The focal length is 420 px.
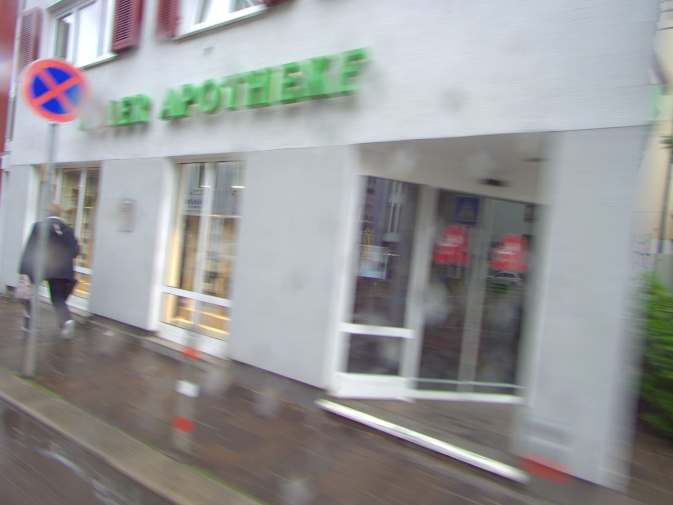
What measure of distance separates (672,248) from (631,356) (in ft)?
53.4

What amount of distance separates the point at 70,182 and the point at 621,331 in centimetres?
924

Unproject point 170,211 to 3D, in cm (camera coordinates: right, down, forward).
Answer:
(-218, -52, 538)

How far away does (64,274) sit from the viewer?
5.22m

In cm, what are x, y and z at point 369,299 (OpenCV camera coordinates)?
(63, 87, 790)

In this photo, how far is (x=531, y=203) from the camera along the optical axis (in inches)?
176

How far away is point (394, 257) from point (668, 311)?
5229 mm

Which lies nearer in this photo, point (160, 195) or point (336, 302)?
point (336, 302)

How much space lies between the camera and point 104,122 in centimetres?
584

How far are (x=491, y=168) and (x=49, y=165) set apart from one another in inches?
283

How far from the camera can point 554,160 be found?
3.00 metres

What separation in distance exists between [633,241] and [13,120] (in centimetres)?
976

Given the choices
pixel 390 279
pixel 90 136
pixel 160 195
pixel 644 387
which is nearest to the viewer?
pixel 644 387

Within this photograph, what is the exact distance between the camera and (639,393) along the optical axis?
4169 millimetres

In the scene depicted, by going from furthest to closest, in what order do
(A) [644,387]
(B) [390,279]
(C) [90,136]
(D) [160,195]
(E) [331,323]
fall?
1. (B) [390,279]
2. (C) [90,136]
3. (D) [160,195]
4. (A) [644,387]
5. (E) [331,323]

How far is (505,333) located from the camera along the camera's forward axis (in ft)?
27.4

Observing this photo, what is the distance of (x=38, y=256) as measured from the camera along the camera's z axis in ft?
16.7

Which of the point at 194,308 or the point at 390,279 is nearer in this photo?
the point at 194,308

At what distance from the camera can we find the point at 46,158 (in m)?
6.99

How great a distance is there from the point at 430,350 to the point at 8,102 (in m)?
9.99

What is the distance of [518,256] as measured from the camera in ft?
14.9

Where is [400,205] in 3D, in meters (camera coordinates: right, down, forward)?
(1.39, -0.96, 9.10)

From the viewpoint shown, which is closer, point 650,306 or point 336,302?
point 336,302
